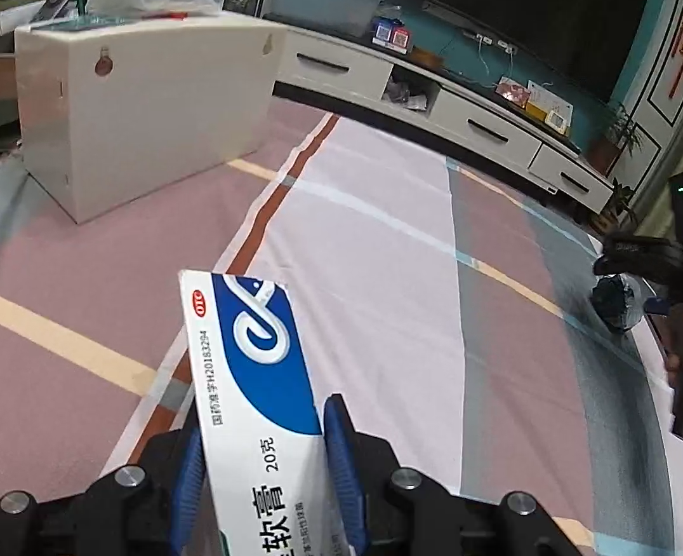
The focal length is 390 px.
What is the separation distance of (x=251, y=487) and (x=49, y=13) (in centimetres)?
47.1

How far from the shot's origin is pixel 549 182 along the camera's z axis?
1.858 metres

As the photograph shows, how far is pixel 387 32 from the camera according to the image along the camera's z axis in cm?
152.9

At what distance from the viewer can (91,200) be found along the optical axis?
0.635ft

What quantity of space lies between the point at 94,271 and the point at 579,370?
0.353 meters

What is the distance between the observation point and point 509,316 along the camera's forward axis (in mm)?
283

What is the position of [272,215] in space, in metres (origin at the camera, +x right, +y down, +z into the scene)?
(-0.046, -0.043, 0.263)

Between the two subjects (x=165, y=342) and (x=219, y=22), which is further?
(x=219, y=22)

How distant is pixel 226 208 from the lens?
0.827 feet

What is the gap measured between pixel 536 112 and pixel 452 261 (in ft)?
6.650

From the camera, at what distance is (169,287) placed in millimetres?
189

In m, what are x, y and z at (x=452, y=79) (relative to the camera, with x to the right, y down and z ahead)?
(0.552, -0.920, 1.614)

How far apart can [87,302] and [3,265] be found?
0.063 m

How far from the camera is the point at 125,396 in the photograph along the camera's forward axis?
0.455 ft

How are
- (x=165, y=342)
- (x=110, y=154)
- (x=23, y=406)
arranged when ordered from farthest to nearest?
(x=110, y=154)
(x=165, y=342)
(x=23, y=406)

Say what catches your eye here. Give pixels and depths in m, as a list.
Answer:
- white box (150, 109): 0.194 m
- striped tablecloth (29, 382): 0.122 m

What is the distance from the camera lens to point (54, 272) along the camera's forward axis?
0.166 meters

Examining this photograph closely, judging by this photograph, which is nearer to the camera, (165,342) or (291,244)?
(165,342)
